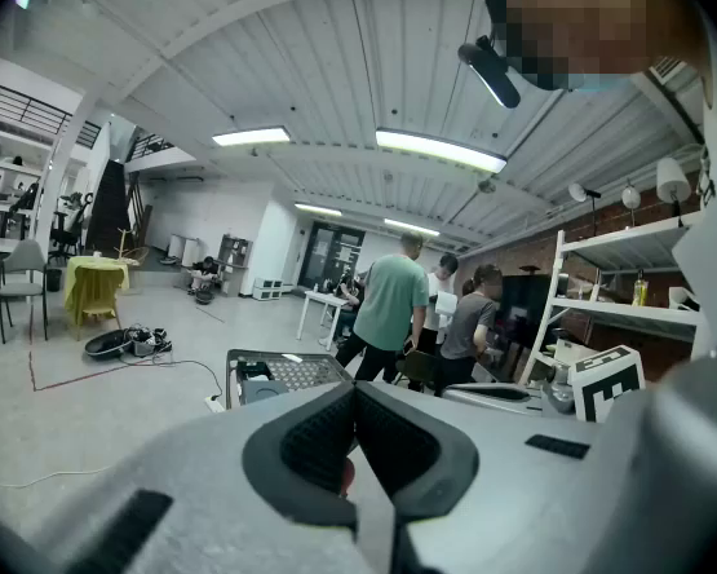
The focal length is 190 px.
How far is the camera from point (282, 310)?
399.6 centimetres

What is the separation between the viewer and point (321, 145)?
8.035 feet

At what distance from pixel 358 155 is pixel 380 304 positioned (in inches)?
82.86

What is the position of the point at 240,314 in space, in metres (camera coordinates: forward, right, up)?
(3.033, -2.018, -0.480)

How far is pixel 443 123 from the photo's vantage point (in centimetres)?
154.4

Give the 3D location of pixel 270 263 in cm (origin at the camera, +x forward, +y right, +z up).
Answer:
(468.2, -222.8, 61.1)

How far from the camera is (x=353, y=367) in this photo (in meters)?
2.47

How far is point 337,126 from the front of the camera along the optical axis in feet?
6.51

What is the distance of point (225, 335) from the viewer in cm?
216.6

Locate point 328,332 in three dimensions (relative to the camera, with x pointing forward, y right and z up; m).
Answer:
(3.554, -0.551, -0.857)

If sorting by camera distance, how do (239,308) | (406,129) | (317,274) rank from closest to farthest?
(406,129) < (239,308) < (317,274)

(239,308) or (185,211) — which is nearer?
(239,308)

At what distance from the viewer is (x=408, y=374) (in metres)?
1.84

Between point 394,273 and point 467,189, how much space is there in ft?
7.37

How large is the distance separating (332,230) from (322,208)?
1145 mm

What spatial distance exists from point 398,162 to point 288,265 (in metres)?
4.25

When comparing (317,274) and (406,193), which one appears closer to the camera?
(406,193)

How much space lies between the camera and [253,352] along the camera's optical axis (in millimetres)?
936

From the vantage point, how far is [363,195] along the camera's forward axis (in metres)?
3.98

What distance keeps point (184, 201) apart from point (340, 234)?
478.2 cm

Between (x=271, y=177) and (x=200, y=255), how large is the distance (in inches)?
106.17

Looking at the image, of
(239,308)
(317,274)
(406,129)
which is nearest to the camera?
(406,129)
